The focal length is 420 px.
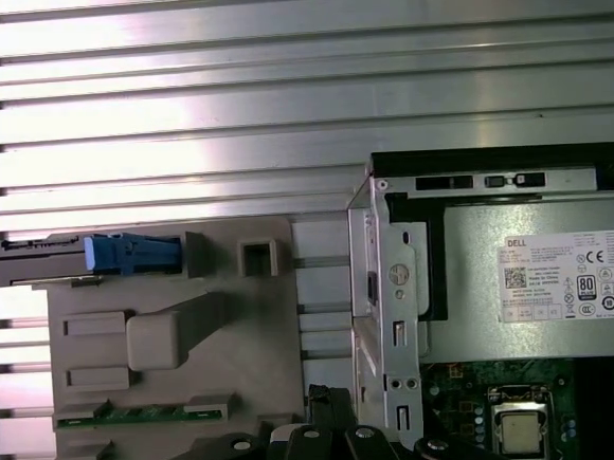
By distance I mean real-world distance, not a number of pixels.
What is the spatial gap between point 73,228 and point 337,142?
0.249m

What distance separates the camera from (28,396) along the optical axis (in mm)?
366

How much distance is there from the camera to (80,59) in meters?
0.382

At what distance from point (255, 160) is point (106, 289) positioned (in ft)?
0.567

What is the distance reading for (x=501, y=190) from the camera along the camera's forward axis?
0.196 meters

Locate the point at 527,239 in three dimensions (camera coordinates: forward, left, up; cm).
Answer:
(20.3, -10.8, -0.5)

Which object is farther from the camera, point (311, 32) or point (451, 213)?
point (311, 32)

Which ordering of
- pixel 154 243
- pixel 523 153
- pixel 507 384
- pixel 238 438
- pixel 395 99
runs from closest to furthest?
pixel 238 438, pixel 523 153, pixel 154 243, pixel 507 384, pixel 395 99

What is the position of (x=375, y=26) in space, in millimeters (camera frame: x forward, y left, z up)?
(375, -61, 181)

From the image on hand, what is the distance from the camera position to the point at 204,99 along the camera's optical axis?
37.6 cm

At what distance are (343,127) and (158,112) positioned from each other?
167 millimetres

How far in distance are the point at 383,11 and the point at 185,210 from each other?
25.0cm

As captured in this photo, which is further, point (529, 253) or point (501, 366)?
point (501, 366)

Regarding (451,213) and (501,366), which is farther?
(501,366)

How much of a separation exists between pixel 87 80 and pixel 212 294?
228 millimetres

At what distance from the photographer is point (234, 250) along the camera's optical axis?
1.189 feet

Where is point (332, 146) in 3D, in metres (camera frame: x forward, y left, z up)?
(0.370, -0.023, 0.073)

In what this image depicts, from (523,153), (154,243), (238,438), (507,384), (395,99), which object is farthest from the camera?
(395,99)

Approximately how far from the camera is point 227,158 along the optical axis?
0.372m

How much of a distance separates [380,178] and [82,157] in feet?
0.989

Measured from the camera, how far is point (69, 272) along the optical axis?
0.212 m

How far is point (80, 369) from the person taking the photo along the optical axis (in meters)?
0.351

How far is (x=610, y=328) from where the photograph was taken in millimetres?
200
